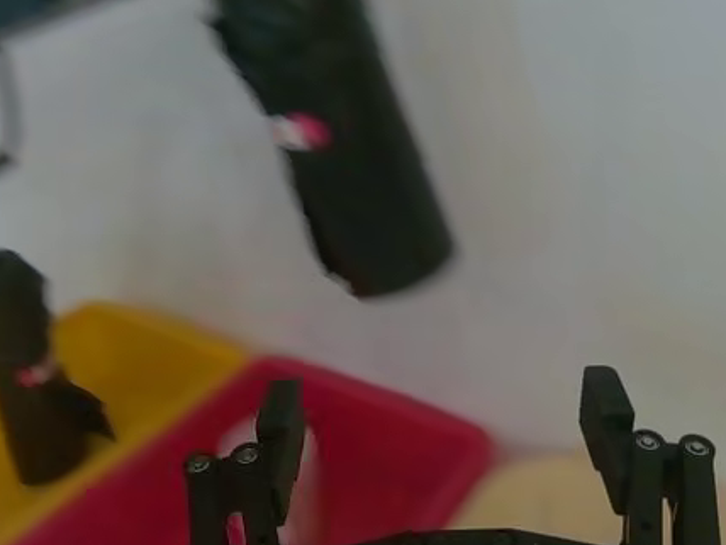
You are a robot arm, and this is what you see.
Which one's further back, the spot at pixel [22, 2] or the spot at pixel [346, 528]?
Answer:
spot at pixel [346, 528]
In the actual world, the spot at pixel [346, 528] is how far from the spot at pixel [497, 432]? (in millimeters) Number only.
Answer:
112
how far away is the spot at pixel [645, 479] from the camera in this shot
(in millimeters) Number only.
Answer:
137
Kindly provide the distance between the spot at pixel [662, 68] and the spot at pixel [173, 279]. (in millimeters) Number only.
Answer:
380
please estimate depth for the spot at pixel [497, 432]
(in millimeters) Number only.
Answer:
395
